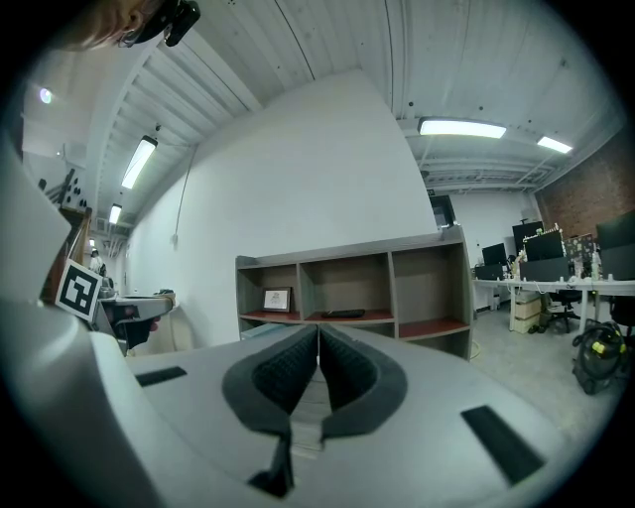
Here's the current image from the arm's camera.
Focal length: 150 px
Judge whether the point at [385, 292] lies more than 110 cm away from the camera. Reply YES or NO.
NO
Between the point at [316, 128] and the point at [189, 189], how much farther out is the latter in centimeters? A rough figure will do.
40 cm
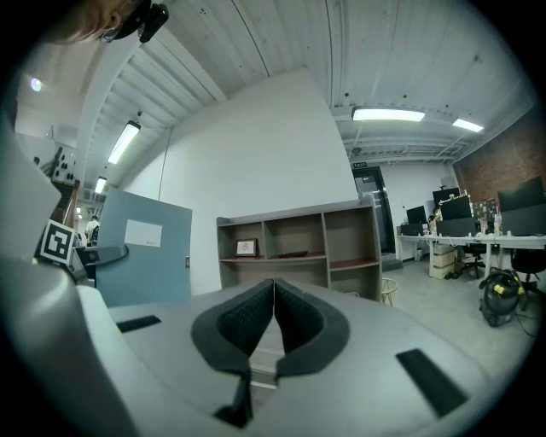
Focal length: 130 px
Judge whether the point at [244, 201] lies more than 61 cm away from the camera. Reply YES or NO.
YES
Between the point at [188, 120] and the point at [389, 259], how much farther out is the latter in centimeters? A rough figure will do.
99 cm
